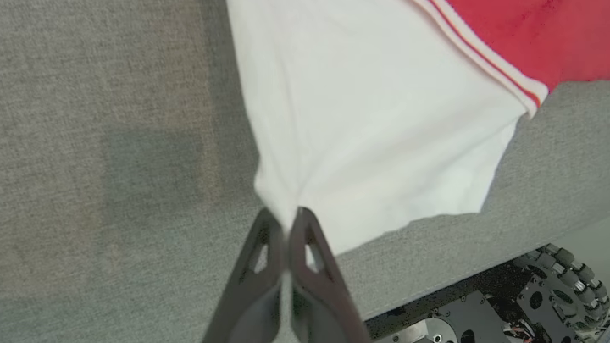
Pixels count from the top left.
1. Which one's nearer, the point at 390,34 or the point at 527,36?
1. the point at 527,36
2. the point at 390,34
2. the point at 390,34
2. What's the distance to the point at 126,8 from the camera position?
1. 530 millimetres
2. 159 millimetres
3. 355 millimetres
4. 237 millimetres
2. 159 millimetres
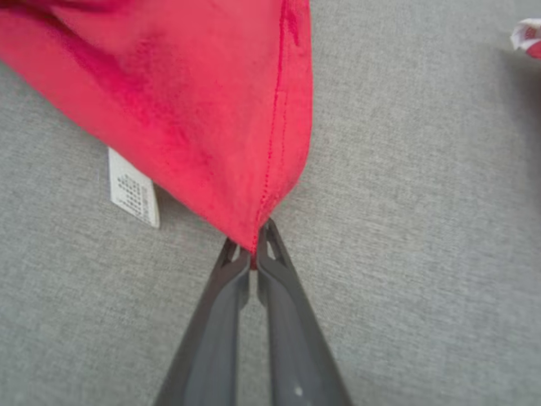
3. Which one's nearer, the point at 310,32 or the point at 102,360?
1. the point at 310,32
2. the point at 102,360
2. the point at 102,360
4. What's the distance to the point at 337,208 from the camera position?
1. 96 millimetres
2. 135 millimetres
2. 135 millimetres
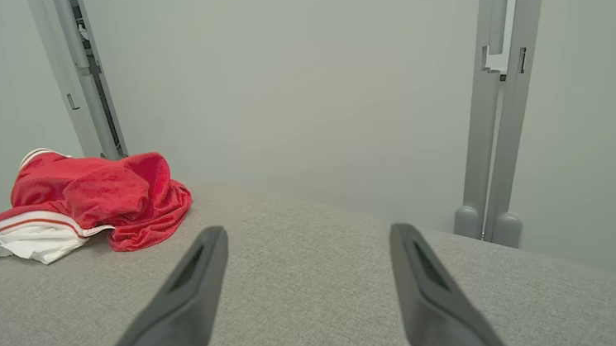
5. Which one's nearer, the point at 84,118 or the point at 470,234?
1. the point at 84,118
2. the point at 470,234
2. the point at 470,234
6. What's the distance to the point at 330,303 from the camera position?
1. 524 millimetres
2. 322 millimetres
2. 322 millimetres
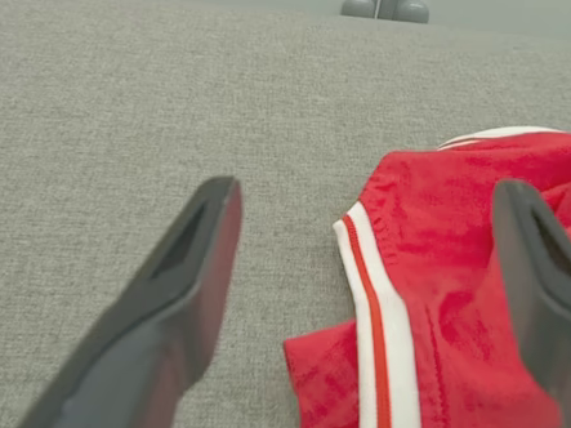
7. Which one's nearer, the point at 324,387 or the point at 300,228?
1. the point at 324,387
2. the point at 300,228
1. the point at 324,387
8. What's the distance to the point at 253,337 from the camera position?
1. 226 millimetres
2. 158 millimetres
1. 226 millimetres
